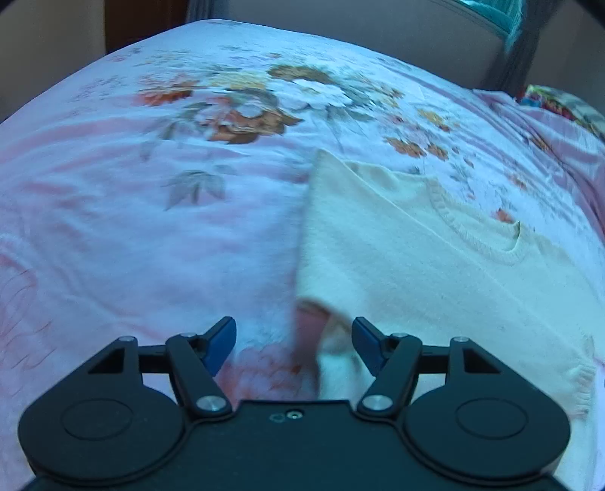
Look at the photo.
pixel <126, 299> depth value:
15.9 centimetres
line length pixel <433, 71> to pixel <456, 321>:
174.8 centimetres
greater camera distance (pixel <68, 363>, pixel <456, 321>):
pixel <456, 321>
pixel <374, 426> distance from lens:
5.3 centimetres
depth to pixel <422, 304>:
19.1 centimetres
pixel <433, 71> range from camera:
127.9 centimetres
